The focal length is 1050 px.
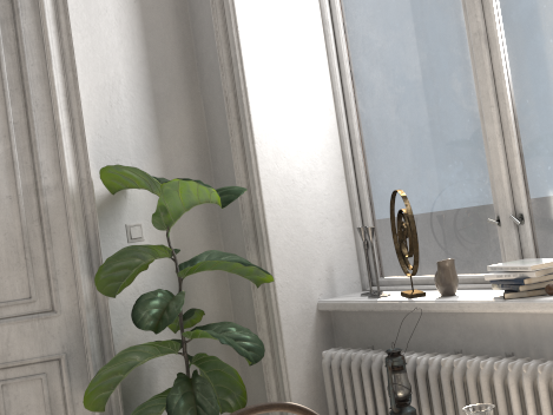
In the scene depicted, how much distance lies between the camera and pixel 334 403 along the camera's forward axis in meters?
4.35

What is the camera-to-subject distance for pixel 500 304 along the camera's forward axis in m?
3.66

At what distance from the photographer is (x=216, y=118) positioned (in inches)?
182

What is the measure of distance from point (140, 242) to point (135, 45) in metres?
0.86

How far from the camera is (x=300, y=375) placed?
4.44 metres

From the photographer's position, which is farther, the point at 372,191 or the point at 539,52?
the point at 372,191

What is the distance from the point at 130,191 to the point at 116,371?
0.80 metres

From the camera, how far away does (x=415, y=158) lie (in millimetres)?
4359

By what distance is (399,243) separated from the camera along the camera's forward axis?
14.0ft

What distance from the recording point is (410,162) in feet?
14.4

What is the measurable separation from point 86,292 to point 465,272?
154 centimetres

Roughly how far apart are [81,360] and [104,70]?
1219 mm

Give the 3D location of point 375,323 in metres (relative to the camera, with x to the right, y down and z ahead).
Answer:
(0.40, 0.47, 4.33)

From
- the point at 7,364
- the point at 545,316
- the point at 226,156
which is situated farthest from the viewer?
the point at 226,156

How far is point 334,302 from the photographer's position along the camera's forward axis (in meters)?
4.43

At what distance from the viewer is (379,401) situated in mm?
4087

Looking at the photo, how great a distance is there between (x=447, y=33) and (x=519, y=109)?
0.46 metres

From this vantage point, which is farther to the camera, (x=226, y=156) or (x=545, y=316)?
(x=226, y=156)

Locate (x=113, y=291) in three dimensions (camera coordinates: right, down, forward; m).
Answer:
(-0.66, 0.34, 4.24)

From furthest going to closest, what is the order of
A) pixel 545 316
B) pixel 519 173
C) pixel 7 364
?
pixel 7 364, pixel 519 173, pixel 545 316

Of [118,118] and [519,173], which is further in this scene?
[118,118]

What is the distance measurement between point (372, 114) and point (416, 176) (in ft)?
1.20

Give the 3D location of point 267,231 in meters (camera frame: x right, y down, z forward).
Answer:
(-0.04, 0.10, 4.41)
